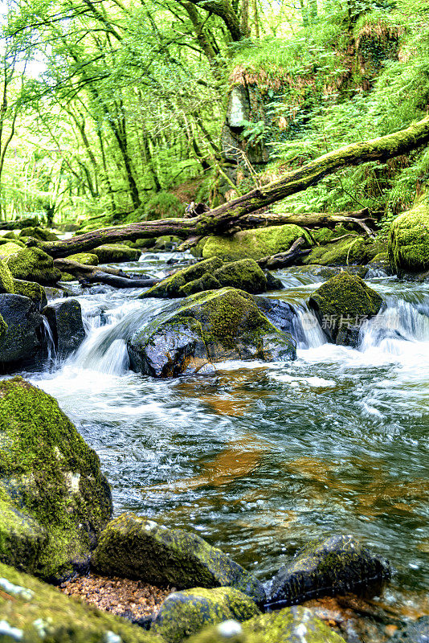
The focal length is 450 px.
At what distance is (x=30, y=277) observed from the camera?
9.78 metres

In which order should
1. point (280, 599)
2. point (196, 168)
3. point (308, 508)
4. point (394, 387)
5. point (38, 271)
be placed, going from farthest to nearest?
point (196, 168) > point (38, 271) > point (394, 387) > point (308, 508) > point (280, 599)

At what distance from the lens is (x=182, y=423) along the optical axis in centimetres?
445

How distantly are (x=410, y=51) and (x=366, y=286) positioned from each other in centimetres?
872

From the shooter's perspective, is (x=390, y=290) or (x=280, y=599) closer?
(x=280, y=599)

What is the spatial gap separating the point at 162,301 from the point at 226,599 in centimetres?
714

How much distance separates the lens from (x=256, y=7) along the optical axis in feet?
63.9

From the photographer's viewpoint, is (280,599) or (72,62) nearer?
(280,599)

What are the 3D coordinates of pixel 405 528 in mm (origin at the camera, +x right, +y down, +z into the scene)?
(1050, 1138, 2484)

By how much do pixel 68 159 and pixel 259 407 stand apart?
30.4 metres

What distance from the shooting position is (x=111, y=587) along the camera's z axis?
1.93 meters

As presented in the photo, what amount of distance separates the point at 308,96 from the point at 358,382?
578 inches

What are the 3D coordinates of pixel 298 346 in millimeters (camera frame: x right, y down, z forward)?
(1365, 411, 7340)

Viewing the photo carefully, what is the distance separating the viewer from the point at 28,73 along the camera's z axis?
78.6 feet

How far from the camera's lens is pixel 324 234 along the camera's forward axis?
13.1 metres

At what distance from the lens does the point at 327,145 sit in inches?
504

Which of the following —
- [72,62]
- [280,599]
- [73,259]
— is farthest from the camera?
[72,62]

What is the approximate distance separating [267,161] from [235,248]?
294 inches

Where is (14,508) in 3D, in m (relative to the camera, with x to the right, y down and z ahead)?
(-0.87, 0.81, 1.96)

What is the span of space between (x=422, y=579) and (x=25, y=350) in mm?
6120

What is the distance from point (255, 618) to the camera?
159 cm

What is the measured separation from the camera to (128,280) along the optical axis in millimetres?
10898

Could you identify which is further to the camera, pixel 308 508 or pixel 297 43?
pixel 297 43
